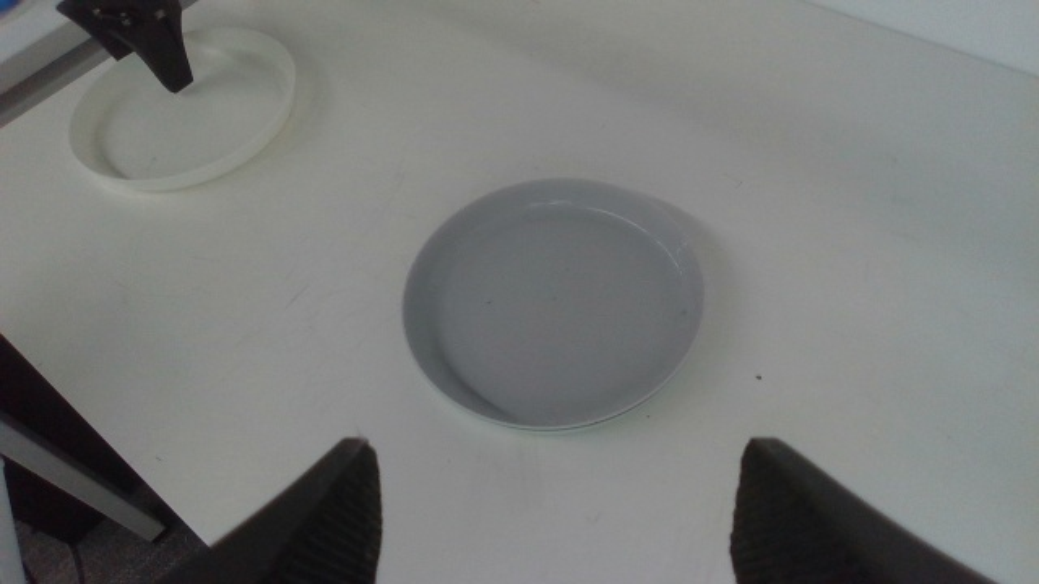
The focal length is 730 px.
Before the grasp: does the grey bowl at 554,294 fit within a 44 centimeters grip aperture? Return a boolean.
True
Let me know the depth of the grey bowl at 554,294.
0.454 meters
